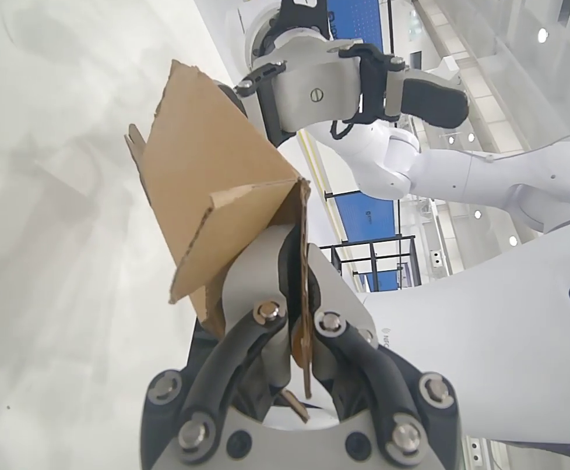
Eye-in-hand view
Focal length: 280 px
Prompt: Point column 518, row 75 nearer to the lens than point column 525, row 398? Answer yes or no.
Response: no

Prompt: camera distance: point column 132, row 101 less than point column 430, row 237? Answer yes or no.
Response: yes

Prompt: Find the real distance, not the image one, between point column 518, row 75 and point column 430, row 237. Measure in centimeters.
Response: 294.3

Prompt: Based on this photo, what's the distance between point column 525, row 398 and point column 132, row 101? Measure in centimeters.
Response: 54.0

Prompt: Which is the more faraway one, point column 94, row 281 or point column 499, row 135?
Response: point column 499, row 135

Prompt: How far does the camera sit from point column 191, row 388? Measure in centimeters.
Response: 6.8

